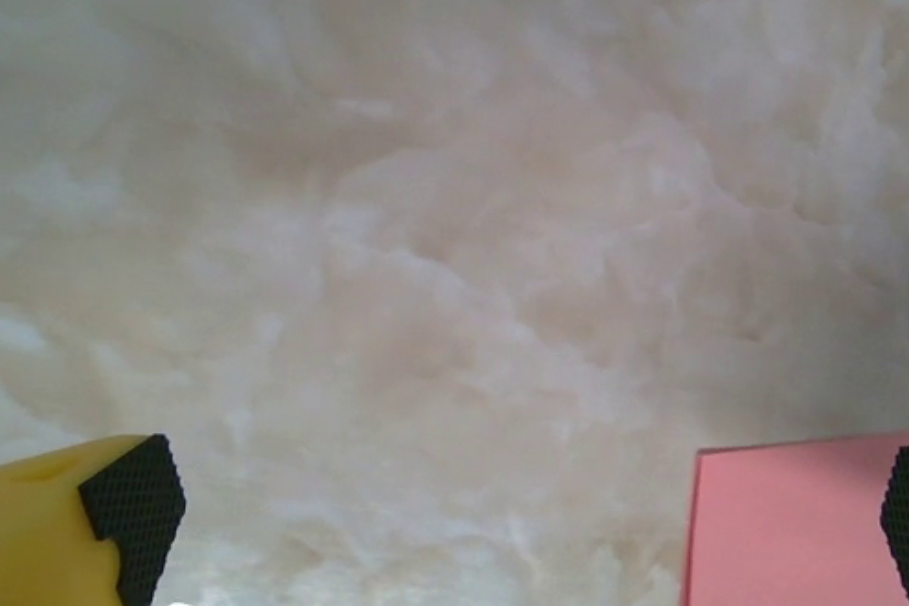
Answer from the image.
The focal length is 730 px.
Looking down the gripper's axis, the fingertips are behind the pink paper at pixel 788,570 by 10 cm.
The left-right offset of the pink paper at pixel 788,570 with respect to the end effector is 9 cm to the right.
